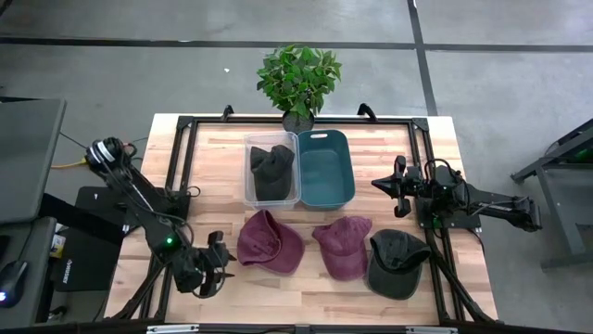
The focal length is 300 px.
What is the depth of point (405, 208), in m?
0.822
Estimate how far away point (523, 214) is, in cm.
84.1
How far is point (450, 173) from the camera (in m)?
0.799
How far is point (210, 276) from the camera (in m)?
0.825
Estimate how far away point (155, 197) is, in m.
0.877
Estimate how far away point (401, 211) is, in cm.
83.0
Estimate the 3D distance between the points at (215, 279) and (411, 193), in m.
0.613
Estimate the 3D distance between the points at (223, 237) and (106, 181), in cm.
34.9
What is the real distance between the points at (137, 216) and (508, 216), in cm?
103.3
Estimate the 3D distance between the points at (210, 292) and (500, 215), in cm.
87.6
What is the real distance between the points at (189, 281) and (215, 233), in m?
0.182
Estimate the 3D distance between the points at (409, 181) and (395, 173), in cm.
6.6
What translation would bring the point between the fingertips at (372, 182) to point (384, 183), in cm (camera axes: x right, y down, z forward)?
3.2, 0.2, -1.5
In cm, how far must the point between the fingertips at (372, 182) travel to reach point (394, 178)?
6.6
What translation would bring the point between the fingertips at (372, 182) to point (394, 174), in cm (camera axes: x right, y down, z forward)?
6.3, -2.3, -1.6
